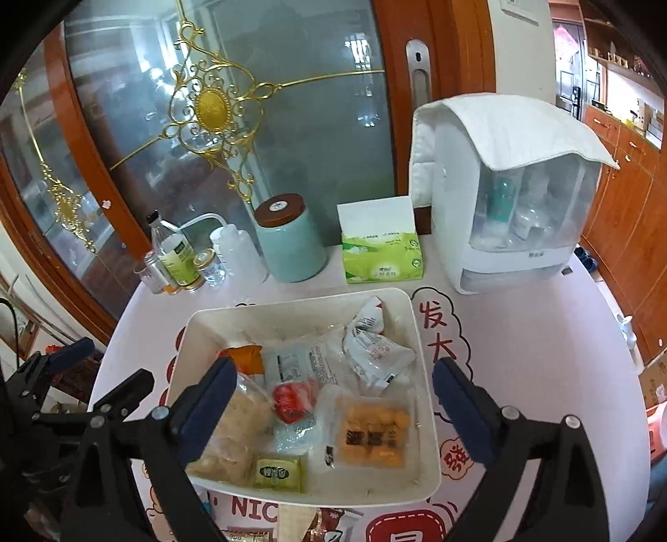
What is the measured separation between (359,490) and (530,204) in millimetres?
421

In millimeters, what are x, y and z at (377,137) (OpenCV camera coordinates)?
(75, -262, 387)

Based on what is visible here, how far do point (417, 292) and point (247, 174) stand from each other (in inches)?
14.71

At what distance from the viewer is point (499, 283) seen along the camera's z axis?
0.354 m

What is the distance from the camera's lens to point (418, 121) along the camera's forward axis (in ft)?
0.955

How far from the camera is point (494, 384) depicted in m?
0.278

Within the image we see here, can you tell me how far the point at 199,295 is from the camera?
0.496 meters

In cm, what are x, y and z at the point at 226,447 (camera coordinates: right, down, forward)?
(-12.9, 19.2, 24.2)

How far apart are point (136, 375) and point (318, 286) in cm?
34.9

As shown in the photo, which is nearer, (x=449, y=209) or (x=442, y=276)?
(x=449, y=209)

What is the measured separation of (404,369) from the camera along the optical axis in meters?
0.279

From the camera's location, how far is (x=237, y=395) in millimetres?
266

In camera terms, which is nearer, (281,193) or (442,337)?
(442,337)

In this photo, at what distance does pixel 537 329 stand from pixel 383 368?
27.1 centimetres

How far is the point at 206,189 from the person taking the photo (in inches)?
17.34

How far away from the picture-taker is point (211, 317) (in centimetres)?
35.0
